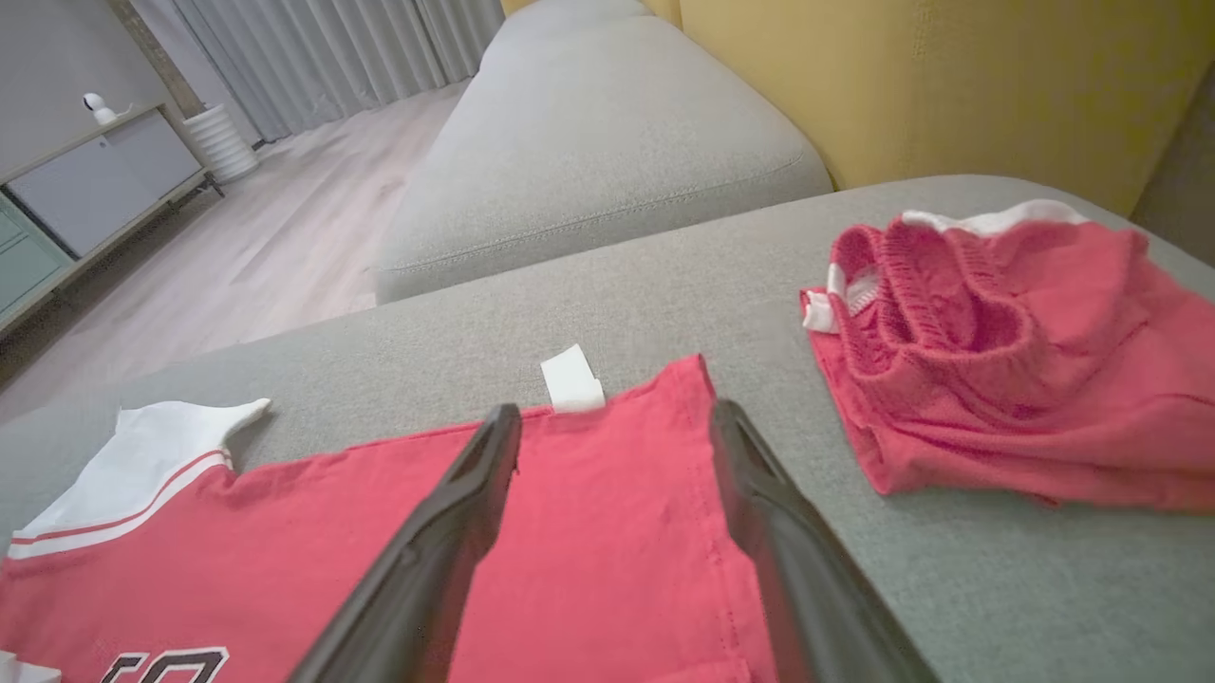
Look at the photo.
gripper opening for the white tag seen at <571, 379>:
26 mm
